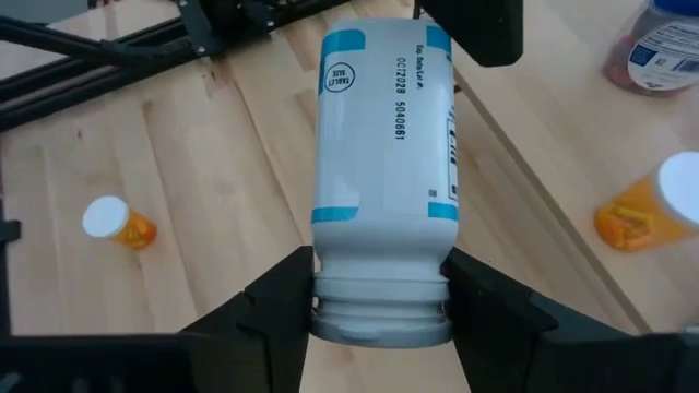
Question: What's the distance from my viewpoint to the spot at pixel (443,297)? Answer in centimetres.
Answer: 8.7 cm.

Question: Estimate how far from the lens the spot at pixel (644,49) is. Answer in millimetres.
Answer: 259 mm.

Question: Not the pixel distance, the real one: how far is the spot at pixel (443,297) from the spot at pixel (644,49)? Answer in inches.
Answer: 11.5 in.

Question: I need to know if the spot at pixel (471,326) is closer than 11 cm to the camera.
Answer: Yes.

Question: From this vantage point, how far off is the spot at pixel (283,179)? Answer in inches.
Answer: 17.5 in.

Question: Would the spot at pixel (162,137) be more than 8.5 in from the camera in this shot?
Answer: Yes.

